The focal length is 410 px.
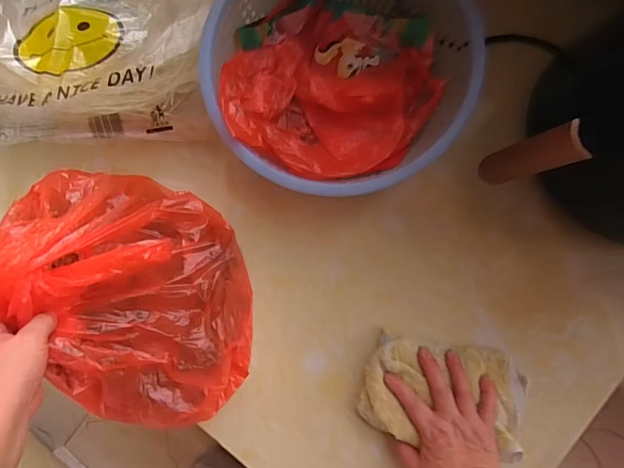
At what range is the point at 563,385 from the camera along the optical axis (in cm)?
49.4

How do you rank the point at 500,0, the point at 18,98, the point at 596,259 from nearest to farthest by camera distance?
the point at 18,98 → the point at 596,259 → the point at 500,0

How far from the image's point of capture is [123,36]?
1.442ft

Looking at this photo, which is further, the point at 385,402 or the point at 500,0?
the point at 500,0

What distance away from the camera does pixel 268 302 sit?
499 mm

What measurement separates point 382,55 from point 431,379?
378 millimetres

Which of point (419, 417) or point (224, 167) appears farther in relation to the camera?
point (224, 167)

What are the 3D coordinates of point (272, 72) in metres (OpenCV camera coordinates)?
(-0.047, -0.187, 0.457)

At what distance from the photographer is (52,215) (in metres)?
0.386

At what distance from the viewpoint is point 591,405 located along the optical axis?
0.492 m

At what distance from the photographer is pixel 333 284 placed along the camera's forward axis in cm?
49.6

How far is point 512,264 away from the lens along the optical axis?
1.611 ft

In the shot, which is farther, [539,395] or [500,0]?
[500,0]

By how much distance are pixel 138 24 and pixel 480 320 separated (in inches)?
20.60

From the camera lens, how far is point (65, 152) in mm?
514

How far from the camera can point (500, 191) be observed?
1.572 ft

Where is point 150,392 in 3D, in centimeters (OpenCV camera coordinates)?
(-16.8, 16.3, 42.3)

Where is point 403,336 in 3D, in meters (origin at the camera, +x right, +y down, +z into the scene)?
(0.104, 0.116, 0.491)

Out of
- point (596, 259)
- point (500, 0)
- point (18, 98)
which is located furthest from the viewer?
point (500, 0)

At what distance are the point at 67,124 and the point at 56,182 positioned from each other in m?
0.066

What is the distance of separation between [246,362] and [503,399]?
28.6 centimetres

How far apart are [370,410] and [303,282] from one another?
0.156m

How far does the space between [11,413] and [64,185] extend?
0.237m
